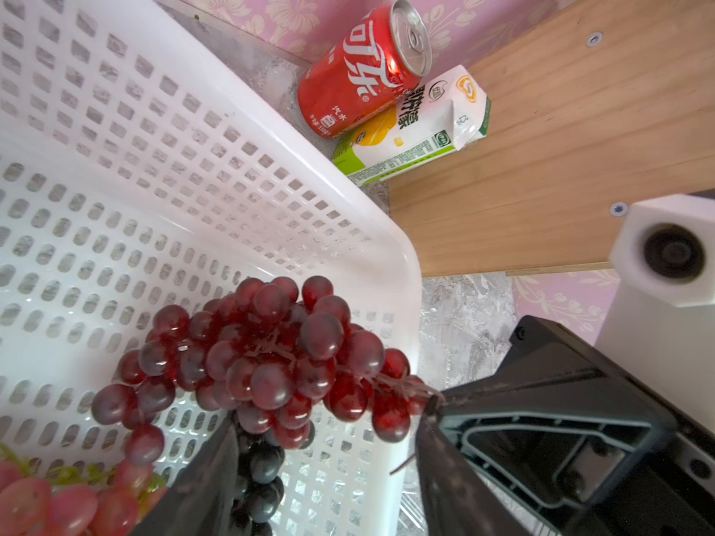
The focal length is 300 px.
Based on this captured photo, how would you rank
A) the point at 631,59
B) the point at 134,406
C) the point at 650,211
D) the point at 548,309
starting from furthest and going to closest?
1. the point at 548,309
2. the point at 631,59
3. the point at 134,406
4. the point at 650,211

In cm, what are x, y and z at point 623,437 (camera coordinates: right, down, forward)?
(10.2, 6.1, 12.8)

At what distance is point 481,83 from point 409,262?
211 millimetres

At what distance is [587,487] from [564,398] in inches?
1.43

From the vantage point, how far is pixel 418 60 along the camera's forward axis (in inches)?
9.45

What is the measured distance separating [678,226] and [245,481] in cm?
23.7

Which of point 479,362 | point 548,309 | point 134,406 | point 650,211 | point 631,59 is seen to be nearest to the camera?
point 650,211

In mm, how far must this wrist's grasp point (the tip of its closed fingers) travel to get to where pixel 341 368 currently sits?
34

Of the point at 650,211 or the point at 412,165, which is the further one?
the point at 412,165

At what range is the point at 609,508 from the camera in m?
0.14

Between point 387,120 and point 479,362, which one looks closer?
point 387,120

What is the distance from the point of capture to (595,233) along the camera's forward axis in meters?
0.26

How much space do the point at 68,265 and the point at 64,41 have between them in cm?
10.6

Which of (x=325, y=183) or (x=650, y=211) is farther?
(x=325, y=183)

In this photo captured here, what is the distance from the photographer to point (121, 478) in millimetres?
146

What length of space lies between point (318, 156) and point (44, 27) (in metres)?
0.12

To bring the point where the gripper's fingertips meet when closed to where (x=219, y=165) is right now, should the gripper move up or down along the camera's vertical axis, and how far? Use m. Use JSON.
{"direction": "up", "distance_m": 0.103}

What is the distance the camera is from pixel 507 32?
34.5cm

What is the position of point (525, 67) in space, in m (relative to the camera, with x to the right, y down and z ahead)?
(0.150, -0.171, 0.287)

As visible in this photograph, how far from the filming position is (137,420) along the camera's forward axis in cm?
14.9

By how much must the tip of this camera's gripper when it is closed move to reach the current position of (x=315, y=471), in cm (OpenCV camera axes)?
(-2.1, 8.3, 11.4)

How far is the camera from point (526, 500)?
0.14 metres

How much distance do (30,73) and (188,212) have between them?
92 millimetres

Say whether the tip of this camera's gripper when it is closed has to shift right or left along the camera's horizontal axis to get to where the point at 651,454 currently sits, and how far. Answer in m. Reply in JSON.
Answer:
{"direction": "right", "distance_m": 0.124}

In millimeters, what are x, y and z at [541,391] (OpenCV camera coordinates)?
(78, 50, 138)

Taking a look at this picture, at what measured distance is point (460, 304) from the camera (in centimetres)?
50.6

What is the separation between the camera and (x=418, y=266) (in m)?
0.23
